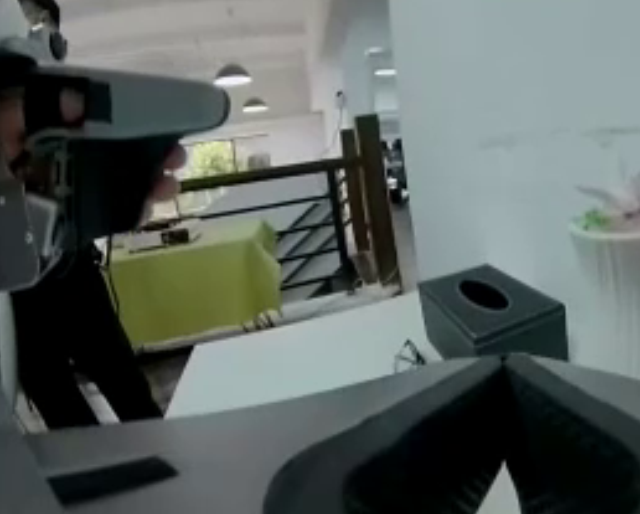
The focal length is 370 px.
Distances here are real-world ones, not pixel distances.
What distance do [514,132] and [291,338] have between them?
1.756ft

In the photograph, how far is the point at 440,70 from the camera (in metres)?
0.81

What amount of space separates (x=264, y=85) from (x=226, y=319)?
4991 mm

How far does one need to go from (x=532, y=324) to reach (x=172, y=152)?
0.37 meters

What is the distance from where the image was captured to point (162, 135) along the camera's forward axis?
0.21 metres

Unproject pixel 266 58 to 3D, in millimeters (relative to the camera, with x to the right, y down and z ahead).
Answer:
(-1025, -2999, 5778)

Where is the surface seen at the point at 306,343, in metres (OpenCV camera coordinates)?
(-0.027, 0.147, 0.692)

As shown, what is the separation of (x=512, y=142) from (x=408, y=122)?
2.151 feet

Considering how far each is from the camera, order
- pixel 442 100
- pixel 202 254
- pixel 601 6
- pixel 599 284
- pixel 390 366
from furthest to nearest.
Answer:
pixel 202 254 → pixel 442 100 → pixel 390 366 → pixel 601 6 → pixel 599 284

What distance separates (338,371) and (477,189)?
17.85 inches

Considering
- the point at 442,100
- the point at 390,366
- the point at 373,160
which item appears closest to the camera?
the point at 390,366

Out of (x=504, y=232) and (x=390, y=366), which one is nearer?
(x=390, y=366)

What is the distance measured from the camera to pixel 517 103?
51.0cm

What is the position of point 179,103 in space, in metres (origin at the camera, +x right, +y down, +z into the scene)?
(-0.079, -0.077, 0.206)

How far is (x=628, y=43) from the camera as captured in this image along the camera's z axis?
258 mm

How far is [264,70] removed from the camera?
5861 mm

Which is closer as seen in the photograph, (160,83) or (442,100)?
(160,83)

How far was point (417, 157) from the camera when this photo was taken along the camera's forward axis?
1124 millimetres

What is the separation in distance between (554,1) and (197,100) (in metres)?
0.46

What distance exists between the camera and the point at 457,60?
0.70m

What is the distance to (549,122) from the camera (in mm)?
439

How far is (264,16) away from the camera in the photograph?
5166mm

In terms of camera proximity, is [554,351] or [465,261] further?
[465,261]
